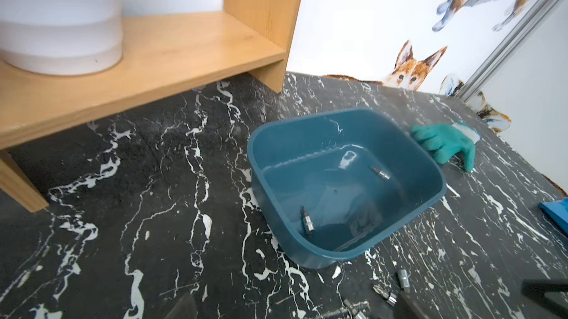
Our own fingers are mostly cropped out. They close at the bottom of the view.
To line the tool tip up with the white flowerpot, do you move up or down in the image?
up
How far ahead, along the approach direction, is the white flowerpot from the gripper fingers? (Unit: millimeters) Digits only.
136
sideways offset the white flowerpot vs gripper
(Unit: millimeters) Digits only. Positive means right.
-186
